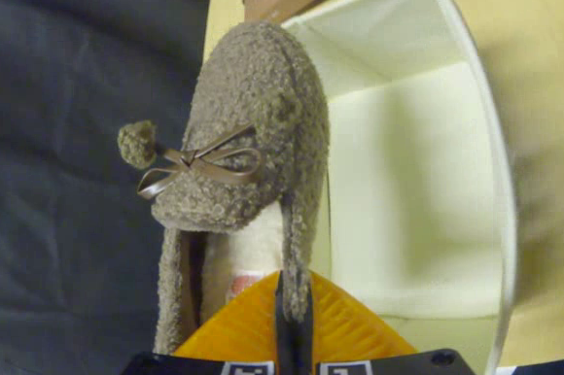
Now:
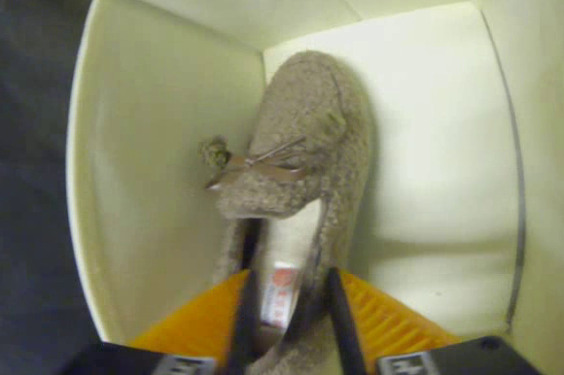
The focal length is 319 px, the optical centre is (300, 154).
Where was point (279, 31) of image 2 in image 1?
[338, 91]
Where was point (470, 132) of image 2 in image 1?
[473, 166]
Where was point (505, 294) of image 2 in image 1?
[500, 288]
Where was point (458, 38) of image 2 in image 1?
[466, 95]
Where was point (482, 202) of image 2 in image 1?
[482, 217]
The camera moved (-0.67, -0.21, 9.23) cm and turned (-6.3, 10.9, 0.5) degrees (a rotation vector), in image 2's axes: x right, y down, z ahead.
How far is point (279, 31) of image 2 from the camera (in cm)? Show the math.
Same point in image 1: (338, 91)
Lens distortion: too large to triangulate
Depth ≈ 24.3 cm
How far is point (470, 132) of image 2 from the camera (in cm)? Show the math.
Same point in image 1: (473, 166)
Lens distortion: too large to triangulate
Depth ≈ 18.4 cm
